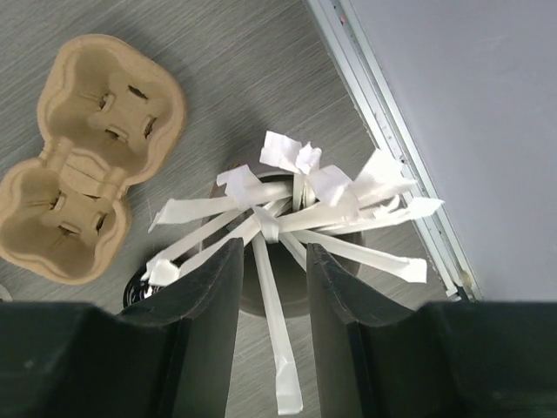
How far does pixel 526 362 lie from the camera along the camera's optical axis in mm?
31

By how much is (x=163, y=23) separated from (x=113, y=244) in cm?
20.5

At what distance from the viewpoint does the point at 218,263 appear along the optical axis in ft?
0.365

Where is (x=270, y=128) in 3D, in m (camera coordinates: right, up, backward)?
(-0.010, 0.081, -0.345)

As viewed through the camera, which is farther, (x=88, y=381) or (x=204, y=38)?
(x=204, y=38)

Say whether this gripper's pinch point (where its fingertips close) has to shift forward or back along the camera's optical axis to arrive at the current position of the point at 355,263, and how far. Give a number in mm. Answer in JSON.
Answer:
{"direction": "forward", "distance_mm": 77}

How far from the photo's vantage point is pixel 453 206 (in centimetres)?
41.7

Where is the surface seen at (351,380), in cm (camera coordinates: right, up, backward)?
(1.3, -3.2, -6.3)

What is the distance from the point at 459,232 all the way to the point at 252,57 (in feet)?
1.105

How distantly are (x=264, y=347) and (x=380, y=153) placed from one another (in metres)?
0.342

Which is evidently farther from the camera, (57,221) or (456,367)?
(57,221)

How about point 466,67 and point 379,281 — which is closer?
point 466,67

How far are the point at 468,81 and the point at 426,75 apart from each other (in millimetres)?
55

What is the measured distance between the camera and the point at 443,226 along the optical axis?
451 millimetres

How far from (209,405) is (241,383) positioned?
390 mm

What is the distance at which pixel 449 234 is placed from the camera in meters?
0.456

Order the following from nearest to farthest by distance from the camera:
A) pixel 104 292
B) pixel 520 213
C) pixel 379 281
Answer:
pixel 520 213, pixel 104 292, pixel 379 281

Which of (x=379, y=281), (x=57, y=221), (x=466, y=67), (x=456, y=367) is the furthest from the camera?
(x=379, y=281)

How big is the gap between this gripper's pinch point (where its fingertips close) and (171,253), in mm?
49

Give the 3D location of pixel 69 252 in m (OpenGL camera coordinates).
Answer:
(-0.200, -0.042, -0.321)

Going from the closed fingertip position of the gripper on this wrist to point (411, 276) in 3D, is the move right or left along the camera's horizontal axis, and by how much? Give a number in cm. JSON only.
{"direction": "right", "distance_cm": 7.5}

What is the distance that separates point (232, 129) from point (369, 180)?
0.718ft

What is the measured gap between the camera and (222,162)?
0.350 m

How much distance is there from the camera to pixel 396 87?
1.234ft

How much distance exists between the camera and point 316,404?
45.6 centimetres

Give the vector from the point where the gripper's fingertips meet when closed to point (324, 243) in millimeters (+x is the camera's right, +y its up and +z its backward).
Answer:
(33, -6, -82)

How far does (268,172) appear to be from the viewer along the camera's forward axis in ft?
0.645
